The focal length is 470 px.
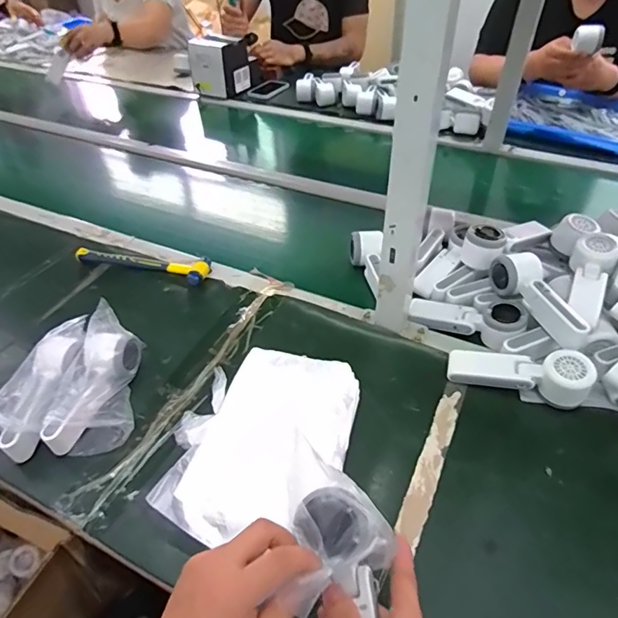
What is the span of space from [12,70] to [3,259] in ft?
4.40

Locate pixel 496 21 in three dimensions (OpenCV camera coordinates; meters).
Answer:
(0.588, -0.902, 1.468)

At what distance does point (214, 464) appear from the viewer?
19.78 inches

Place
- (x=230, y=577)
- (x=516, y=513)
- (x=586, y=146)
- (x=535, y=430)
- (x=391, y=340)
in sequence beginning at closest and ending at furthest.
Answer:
(x=230, y=577)
(x=516, y=513)
(x=535, y=430)
(x=391, y=340)
(x=586, y=146)

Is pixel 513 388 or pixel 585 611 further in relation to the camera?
pixel 513 388

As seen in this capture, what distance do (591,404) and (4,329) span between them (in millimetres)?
848

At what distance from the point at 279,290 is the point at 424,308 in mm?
233

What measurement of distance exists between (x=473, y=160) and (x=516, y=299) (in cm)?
62.6

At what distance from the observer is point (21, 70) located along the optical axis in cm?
172.7

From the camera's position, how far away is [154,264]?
2.658ft

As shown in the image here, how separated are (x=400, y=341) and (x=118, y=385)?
0.39 meters

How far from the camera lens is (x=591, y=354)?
616 millimetres

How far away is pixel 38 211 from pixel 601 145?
125.8cm

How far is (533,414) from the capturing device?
0.59 metres

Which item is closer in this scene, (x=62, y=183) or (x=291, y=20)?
(x=291, y=20)

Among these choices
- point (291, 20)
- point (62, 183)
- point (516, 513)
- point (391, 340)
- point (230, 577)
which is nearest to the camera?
point (230, 577)

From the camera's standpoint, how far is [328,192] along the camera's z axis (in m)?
1.04

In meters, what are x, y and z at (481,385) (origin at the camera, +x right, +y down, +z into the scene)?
(0.224, 0.099, 0.610)

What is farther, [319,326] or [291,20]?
[291,20]

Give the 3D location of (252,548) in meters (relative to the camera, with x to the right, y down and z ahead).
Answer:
(-0.039, 0.167, 0.327)

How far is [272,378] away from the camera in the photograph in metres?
0.58

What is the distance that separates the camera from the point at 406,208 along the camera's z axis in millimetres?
556

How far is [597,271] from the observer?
655 mm
